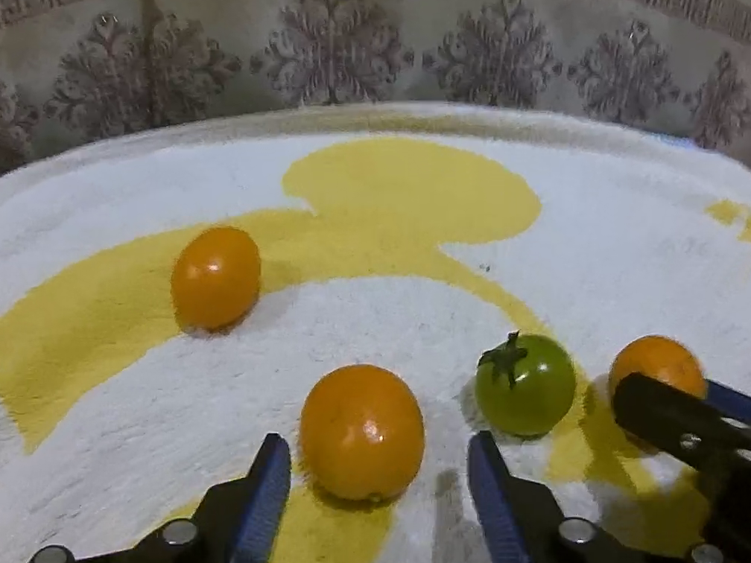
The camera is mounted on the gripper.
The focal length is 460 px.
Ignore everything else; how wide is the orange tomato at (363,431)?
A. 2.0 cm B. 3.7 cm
B.
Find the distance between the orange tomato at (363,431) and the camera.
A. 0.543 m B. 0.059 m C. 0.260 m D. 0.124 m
D.
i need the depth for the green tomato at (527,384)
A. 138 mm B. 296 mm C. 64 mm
A.
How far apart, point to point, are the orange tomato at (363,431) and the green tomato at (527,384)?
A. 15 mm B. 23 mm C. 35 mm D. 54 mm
D.
